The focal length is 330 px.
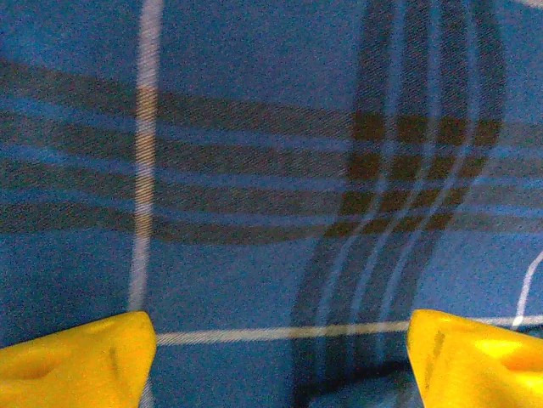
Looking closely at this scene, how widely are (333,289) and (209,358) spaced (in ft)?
0.14

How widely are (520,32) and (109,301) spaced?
5.40 inches

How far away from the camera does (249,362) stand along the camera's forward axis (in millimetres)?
99

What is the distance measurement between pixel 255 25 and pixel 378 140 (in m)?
0.04

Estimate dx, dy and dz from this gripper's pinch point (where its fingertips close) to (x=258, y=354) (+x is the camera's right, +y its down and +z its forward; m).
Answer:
(-0.006, 0.010, 0.006)

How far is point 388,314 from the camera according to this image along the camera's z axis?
0.11 meters

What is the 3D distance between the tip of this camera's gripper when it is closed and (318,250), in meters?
0.03

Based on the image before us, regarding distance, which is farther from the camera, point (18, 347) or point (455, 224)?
point (455, 224)

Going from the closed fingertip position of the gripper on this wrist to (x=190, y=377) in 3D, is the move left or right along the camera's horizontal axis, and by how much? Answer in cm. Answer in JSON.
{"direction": "left", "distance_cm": 2.5}

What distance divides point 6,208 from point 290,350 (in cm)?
8.4

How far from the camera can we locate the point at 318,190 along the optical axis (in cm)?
9.2

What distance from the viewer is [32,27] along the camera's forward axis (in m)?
0.07

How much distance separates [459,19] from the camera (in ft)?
0.30

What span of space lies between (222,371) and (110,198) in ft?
0.19

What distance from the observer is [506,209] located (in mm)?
112

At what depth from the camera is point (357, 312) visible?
0.346 ft

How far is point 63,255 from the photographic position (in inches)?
3.23

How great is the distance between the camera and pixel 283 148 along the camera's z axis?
87 millimetres

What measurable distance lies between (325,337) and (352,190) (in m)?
0.05

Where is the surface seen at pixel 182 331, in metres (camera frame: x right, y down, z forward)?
(-0.025, 0.036, 0.093)

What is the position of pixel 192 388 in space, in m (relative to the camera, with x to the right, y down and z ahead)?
(-0.023, 0.054, 0.096)

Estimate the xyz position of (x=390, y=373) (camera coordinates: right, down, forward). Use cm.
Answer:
(4.1, 5.8, 11.3)

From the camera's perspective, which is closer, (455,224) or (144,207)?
(144,207)

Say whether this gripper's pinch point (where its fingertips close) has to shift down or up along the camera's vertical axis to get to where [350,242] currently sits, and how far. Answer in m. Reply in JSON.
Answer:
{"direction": "up", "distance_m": 0.023}
